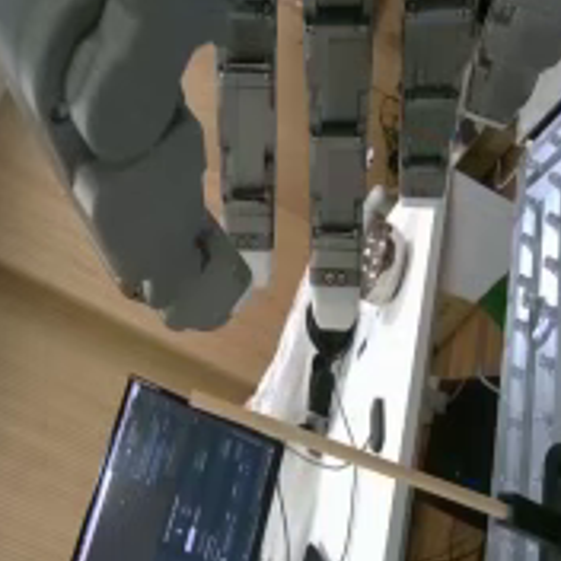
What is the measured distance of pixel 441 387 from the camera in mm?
1033

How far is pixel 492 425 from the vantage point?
78.8cm

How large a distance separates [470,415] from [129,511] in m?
0.68

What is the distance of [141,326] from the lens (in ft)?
7.95

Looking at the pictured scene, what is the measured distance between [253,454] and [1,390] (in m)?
2.14

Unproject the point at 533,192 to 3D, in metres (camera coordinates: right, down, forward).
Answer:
(0.189, -0.049, 0.313)

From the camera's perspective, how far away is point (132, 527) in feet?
2.76

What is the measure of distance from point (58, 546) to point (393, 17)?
10.216 feet

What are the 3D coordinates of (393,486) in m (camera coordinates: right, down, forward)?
(0.143, 0.195, 0.544)

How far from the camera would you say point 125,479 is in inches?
33.82

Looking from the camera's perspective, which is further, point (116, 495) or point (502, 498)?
point (116, 495)

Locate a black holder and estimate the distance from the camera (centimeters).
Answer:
(559,530), 17.5 centimeters

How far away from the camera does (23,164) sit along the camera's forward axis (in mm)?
2520

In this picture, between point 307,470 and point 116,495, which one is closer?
point 116,495

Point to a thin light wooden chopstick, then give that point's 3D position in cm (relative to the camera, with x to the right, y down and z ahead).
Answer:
(352, 457), at (2.9, 5.4, 17.6)

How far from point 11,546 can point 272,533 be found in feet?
6.16

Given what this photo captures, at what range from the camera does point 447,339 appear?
76.36 inches

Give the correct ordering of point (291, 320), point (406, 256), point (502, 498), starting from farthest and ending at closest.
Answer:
point (291, 320) → point (406, 256) → point (502, 498)

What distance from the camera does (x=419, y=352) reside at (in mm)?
595
